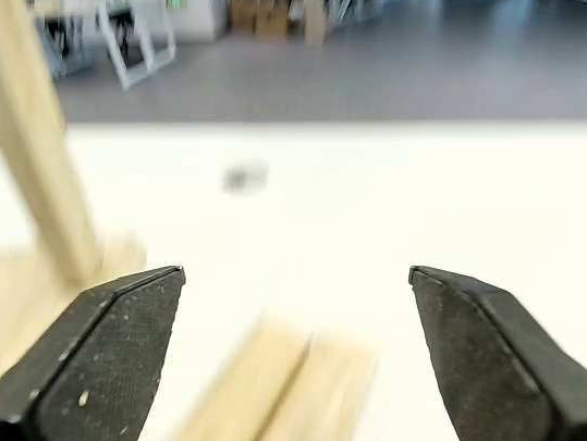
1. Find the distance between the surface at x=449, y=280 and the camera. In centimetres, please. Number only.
7.9
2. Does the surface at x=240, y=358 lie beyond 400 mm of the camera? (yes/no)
No.
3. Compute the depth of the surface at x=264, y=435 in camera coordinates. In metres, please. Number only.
0.164
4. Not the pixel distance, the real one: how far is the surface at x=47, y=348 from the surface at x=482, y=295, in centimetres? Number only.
8.3
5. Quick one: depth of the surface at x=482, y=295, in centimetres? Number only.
6.7
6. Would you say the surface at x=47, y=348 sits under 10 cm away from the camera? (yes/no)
Yes.
